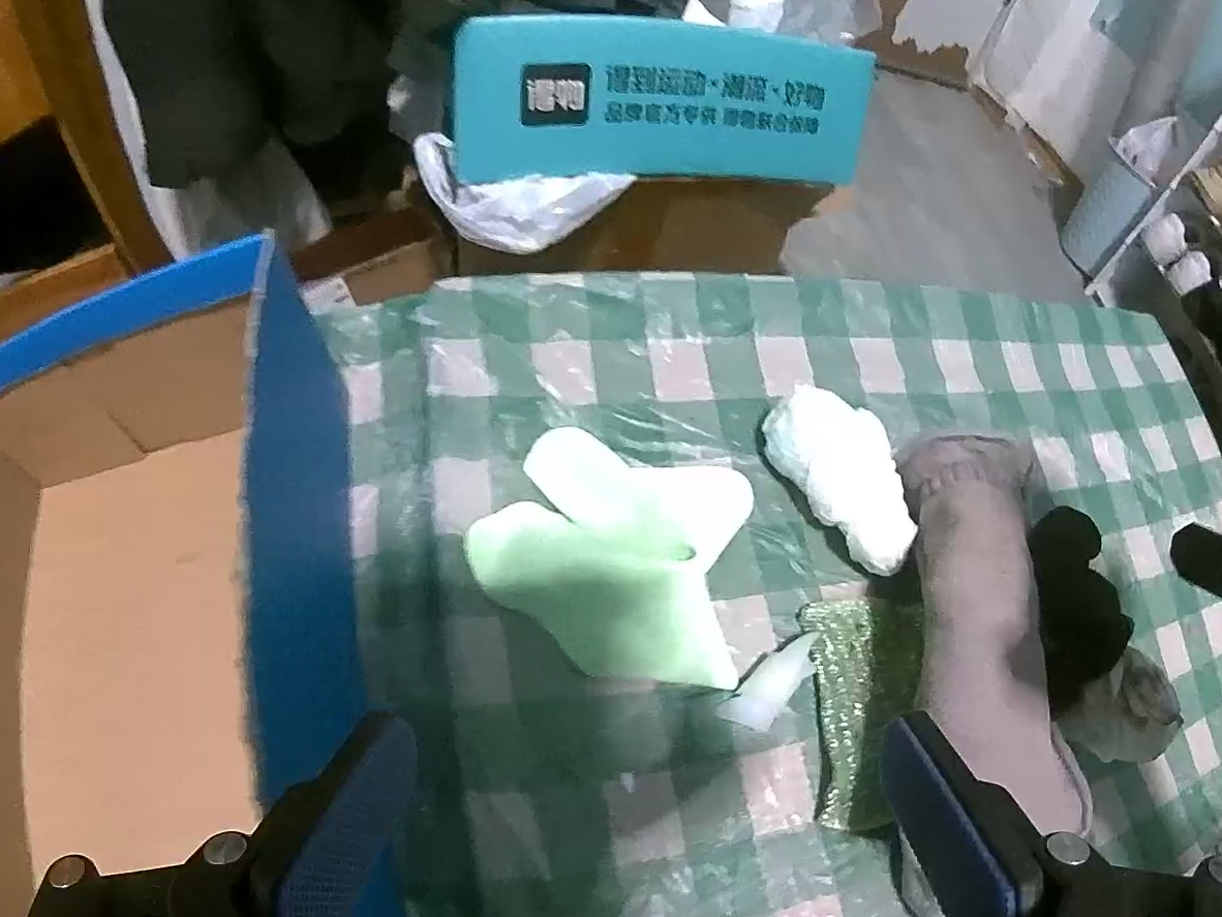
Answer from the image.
A ruler laid along the small white scrap at [829, 447] would read about 89 mm.
Of the small white scrap at [829, 447] and the teal box, the shallower in depth is the small white scrap.
